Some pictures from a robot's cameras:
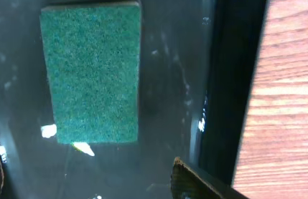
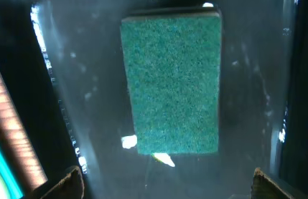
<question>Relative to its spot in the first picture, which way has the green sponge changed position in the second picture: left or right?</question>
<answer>Right.</answer>
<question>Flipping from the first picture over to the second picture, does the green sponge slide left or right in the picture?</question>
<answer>Right.</answer>
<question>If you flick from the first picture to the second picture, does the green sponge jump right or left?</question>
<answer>Right.</answer>
